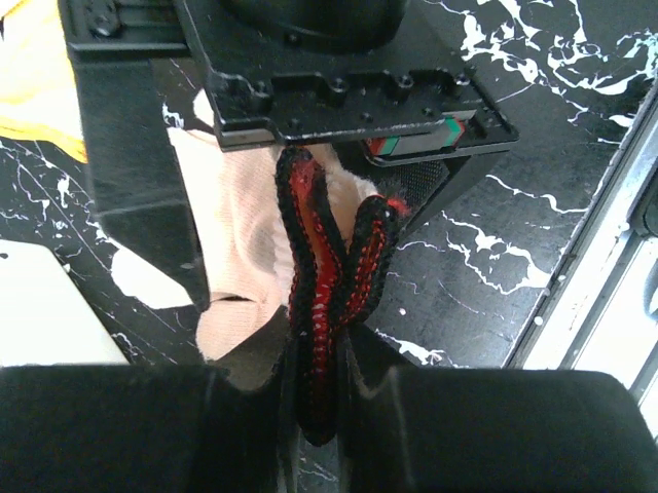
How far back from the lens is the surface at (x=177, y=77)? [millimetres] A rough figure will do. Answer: ~254 millimetres.
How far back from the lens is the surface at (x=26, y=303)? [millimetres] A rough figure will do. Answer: ~211 millimetres.
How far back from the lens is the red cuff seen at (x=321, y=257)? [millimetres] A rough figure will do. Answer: ~119 millimetres.
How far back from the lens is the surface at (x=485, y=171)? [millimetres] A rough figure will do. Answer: ~150 millimetres.
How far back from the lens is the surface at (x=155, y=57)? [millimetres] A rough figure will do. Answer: ~117 millimetres.
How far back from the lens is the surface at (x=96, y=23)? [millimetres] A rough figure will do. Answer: ~109 millimetres.
